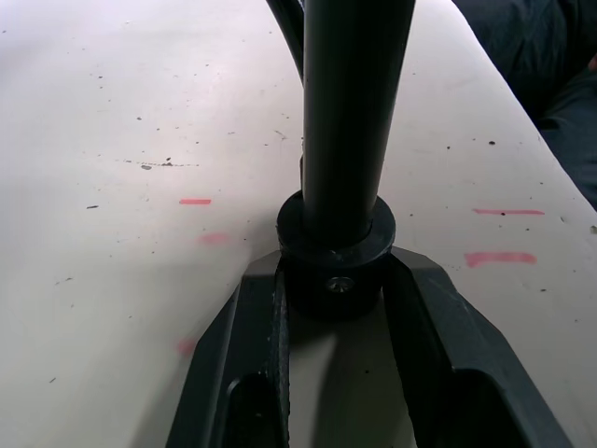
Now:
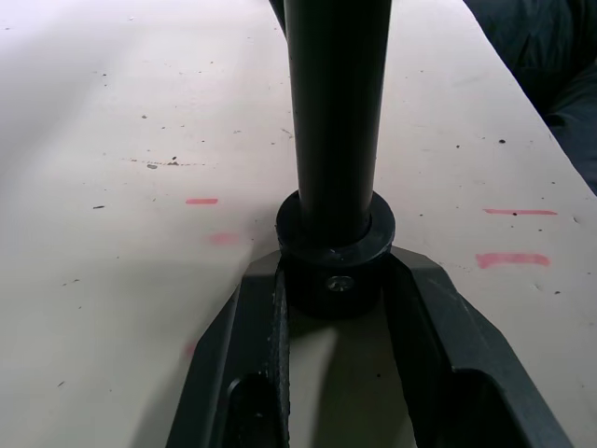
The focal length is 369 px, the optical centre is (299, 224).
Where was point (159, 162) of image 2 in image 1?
[153, 163]
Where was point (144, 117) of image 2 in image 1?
[138, 118]
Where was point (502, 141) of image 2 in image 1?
[492, 142]
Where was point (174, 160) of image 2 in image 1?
[169, 160]
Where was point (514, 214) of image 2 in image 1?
[502, 214]
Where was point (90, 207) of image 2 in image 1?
[83, 207]
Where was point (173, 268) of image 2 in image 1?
[166, 267]
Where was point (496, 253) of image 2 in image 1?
[485, 252]
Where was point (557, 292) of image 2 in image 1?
[543, 290]
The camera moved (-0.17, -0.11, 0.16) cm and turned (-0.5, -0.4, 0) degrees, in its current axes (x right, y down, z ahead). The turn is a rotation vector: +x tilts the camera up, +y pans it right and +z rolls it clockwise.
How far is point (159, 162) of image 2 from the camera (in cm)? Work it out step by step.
Match in image 1: (153, 163)
Lens distortion: small
With the camera's turn undone = (153, 163) rotated by (0.5, 0.4, 0) degrees = (156, 160)
Disparity in x = 156 - 159 = -3 px, too small to triangulate
Depth ≈ 13.9 cm
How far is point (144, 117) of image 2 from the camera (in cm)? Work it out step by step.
Match in image 1: (138, 118)
Lens distortion: small
With the camera's turn undone = (138, 118) rotated by (0.5, 0.4, 0) degrees = (141, 115)
Disparity in x = 141 - 144 = -3 px, too small to triangulate
Depth ≈ 16.2 cm
